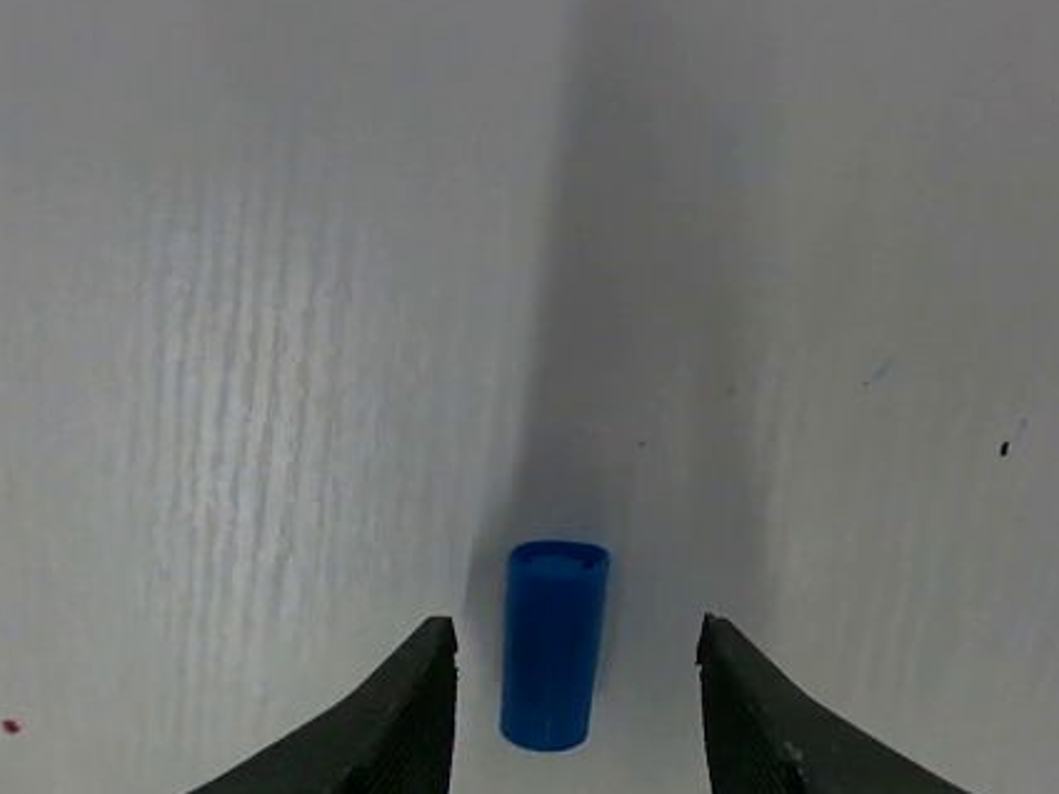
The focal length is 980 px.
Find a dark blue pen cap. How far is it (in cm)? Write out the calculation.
Pixel: (555, 575)
Edge pixels: (543, 750), (561, 541)
Span in pixels = √((561 − 543)² + (750 − 541)²) = 210 px
True span ≈ 3.4 cm
Distance from the camera = focal length × true span ÷ span in pixels = 980 × 3.4 ÷ 210 = 15.9 cm
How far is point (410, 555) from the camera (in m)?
0.16
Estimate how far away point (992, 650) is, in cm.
16.8
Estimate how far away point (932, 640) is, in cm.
16.7
